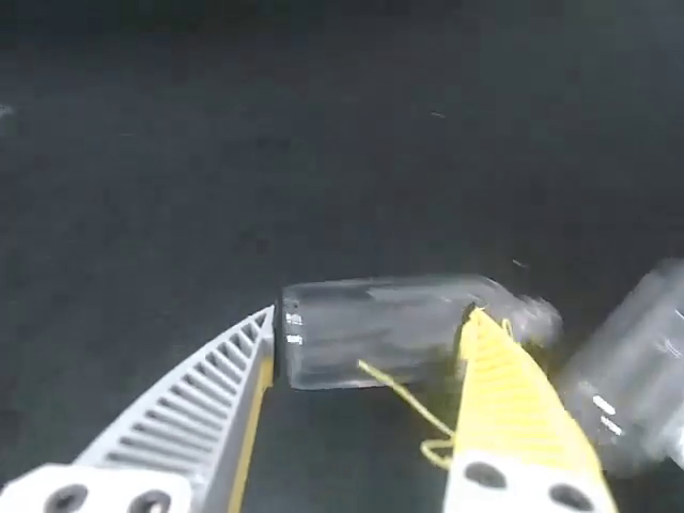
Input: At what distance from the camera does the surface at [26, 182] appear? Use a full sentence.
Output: The z-distance from the camera to the surface at [26, 182] is 24 cm.
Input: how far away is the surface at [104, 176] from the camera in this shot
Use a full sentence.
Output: The image puts the surface at [104, 176] at a depth of 25 cm.
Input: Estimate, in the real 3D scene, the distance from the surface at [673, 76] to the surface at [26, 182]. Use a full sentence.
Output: The surface at [26, 182] lies at a distance from the surface at [673, 76] of about 36 cm.
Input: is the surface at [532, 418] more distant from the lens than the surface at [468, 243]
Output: no
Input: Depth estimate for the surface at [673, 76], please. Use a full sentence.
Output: Measured from the camera, the surface at [673, 76] is 28 cm away.
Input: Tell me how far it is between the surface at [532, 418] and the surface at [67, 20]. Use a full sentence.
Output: The distance separating the surface at [532, 418] and the surface at [67, 20] is roughly 32 cm.
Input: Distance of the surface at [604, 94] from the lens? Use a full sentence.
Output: The z-distance from the camera to the surface at [604, 94] is 27 cm.
